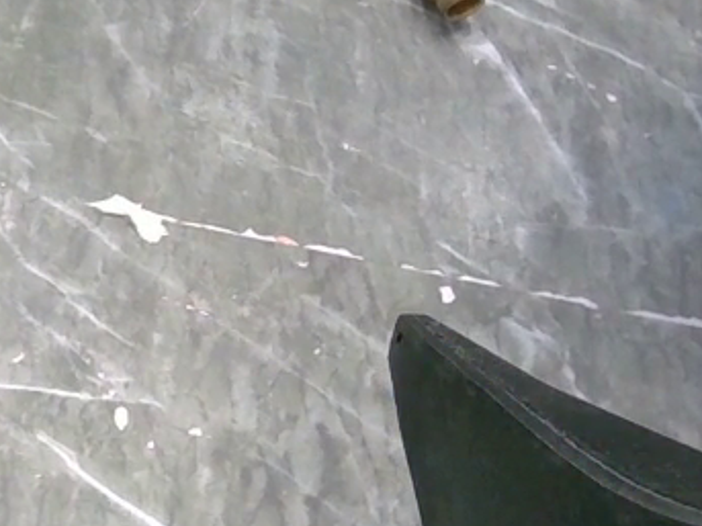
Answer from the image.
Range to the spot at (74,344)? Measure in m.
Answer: Its depth is about 0.339 metres.
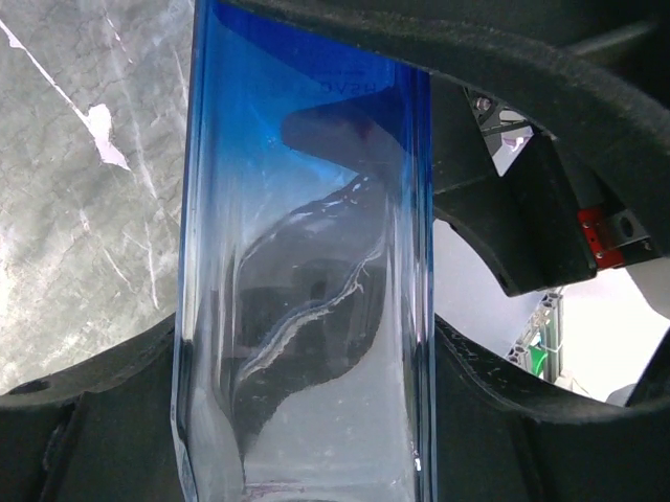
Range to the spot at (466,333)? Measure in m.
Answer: Its depth is about 0.586 metres.
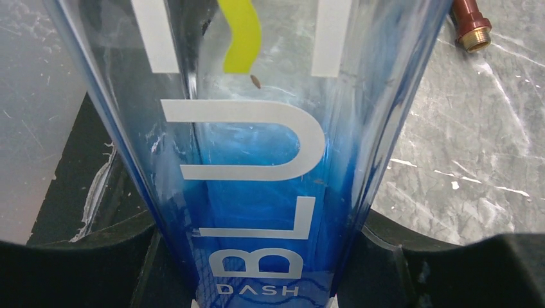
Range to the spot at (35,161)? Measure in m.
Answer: Its depth is about 0.281 metres.
